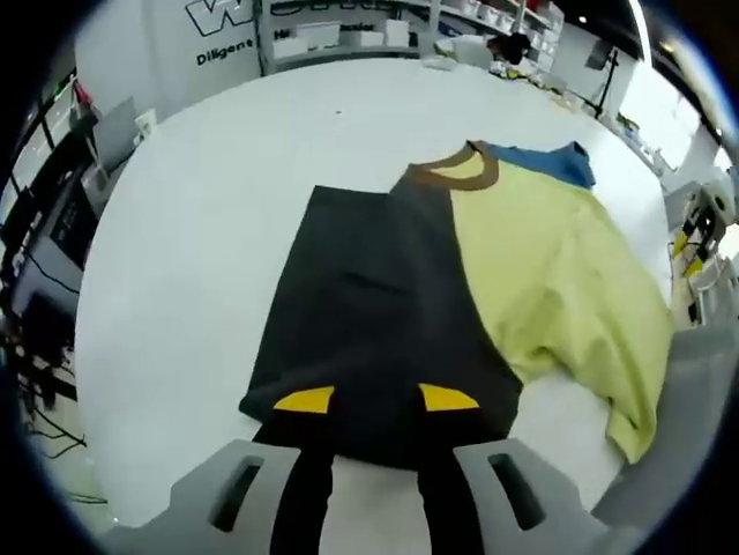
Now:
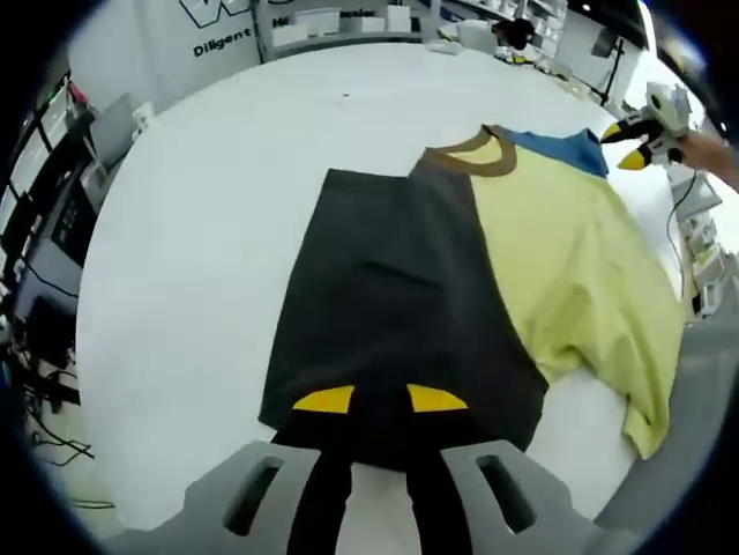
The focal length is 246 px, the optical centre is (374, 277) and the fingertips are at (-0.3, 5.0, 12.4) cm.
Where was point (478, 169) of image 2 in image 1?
[459, 183]
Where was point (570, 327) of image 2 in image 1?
[543, 330]
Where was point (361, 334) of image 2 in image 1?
[339, 337]
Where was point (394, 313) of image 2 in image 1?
[369, 318]
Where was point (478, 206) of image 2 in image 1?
[456, 219]
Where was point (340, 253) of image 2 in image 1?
[322, 264]
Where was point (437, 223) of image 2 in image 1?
[414, 236]
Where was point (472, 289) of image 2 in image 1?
[446, 296]
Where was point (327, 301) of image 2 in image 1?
[309, 307]
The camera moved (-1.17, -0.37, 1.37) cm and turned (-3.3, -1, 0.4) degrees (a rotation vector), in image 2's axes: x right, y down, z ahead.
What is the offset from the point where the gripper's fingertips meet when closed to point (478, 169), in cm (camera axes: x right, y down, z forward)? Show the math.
Match in image 1: (459, 183)
Lens distortion: too large to triangulate
Depth ≈ 20.8 cm
Right of the camera ≈ 10.2 cm
Down from the camera ≈ -10.5 cm
Offset = (right, down, depth) − fingertips = (10.2, -10.5, 20.8) − (-0.3, 5.0, 12.4) = (10.5, -15.5, 8.4) cm
Is that point where the fingertips would close? no
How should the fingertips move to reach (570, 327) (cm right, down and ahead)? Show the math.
Match in image 1: (543, 330)
Lens distortion: too large to triangulate
Depth ≈ 13.0 cm
Right of the camera ≈ 14.0 cm
Down from the camera ≈ 3.6 cm
Offset = (right, down, depth) − fingertips = (14.0, 3.6, 13.0) − (-0.3, 5.0, 12.4) = (14.3, -1.4, 0.6) cm
Is that point where the fingertips would close? no
